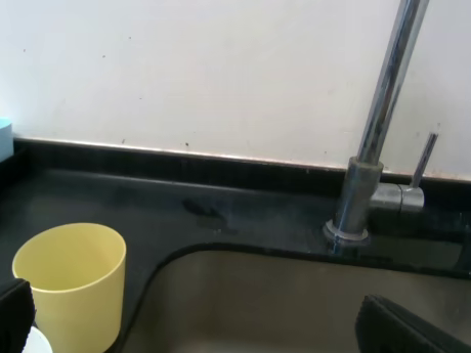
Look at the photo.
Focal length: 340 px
Could you tell me how far to the left or right the faucet seen at (381,134) is from the fingers?
(A) 19.5 centimetres right
(B) 19.5 centimetres left
A
How much farther forward along the gripper's axis is the faucet seen at (381,134) than the fingertips?
(A) 27.6 centimetres
(B) 55.7 centimetres
A
